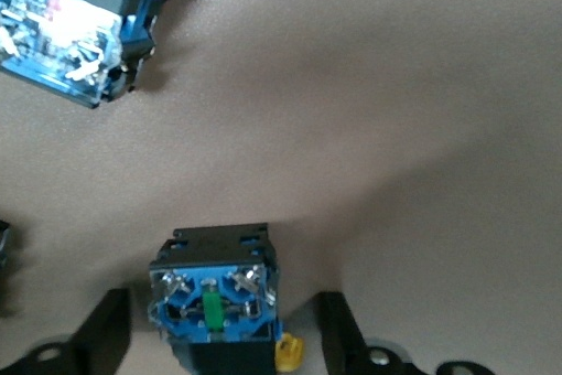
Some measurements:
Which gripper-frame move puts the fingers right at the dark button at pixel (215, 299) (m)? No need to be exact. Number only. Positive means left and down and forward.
[0.00, -0.02, -0.04]
